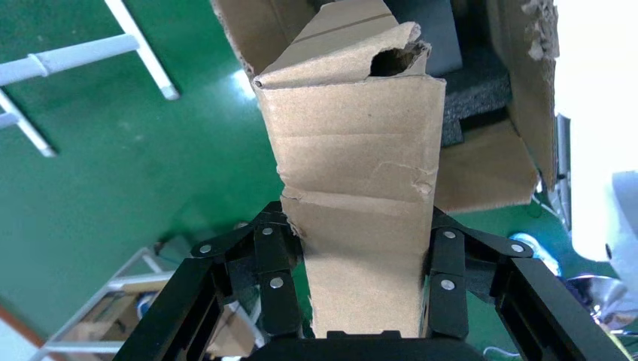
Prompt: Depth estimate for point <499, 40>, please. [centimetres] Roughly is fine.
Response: ~45 centimetres

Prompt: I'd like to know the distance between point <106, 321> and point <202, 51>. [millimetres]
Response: ~1292 millimetres

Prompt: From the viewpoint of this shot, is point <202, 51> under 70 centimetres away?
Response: no

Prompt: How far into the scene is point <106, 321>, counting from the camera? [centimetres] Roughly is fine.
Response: ~150 centimetres

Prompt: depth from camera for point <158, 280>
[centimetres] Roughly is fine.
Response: ~154 centimetres

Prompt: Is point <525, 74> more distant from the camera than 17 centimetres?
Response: yes

